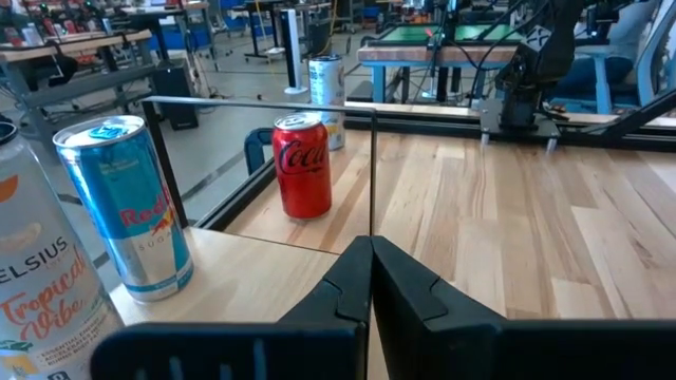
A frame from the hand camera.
[request] If two balls were rolled at equal speed straight from the camera, one to the white can at (327, 72) and one to the blue energy-drink can at (104, 146), which object would be hit later, the white can at (327, 72) or the blue energy-drink can at (104, 146)? Answer in JSON.
[reply] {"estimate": "the white can"}
[request] If someone meant to list the red can at (301, 133) and the blue energy-drink can at (104, 146) from left to right but mistakenly went right to left, which would they name first, the red can at (301, 133) or the blue energy-drink can at (104, 146)? Answer in JSON.
[reply] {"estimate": "the red can"}
[request] If the camera fired its flash, would the blue energy-drink can at (104, 146) catch more of that light than the white can at (327, 72)? Answer in JSON.
[reply] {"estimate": "yes"}
[request] A vertical partition drawn in the image halfway between the red can at (301, 133) and the blue energy-drink can at (104, 146) splits the picture in two. Which part holds the red can at (301, 133): left or right? Answer in JSON.
[reply] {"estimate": "right"}
